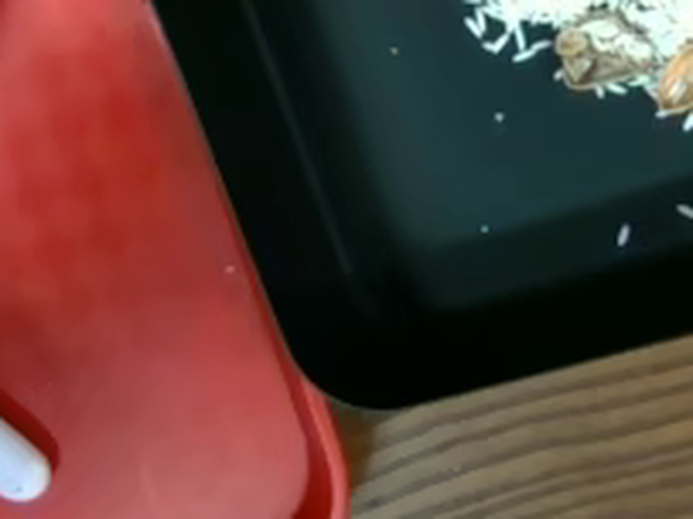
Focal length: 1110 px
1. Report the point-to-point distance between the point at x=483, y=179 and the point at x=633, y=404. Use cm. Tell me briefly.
Somewhere around 8.2 cm.
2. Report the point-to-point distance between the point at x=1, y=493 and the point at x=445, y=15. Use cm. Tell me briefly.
Somewhere around 21.0 cm.
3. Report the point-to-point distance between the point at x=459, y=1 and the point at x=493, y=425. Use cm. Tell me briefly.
Somewhere around 12.8 cm.
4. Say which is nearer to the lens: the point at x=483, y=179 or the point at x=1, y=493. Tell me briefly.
The point at x=483, y=179 is in front.
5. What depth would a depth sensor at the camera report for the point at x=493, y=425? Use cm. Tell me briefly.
Estimated at 34.0 cm.
